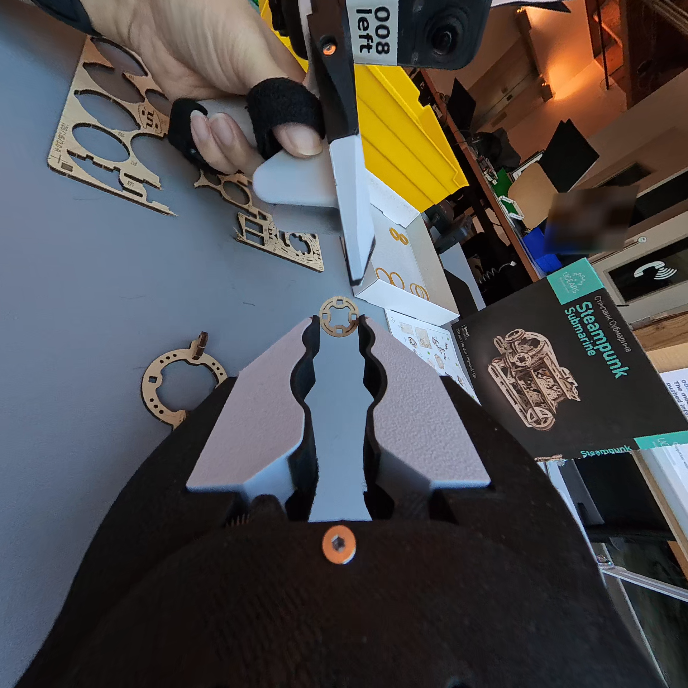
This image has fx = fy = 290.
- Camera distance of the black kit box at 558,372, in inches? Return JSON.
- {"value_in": 12.8}
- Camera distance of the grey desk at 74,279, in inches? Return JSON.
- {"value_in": 5.3}
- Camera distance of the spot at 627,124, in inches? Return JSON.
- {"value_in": 145.8}
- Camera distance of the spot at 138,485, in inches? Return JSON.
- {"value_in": 2.5}
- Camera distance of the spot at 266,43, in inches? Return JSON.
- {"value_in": 5.9}
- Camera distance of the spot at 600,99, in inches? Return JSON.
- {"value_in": 184.9}
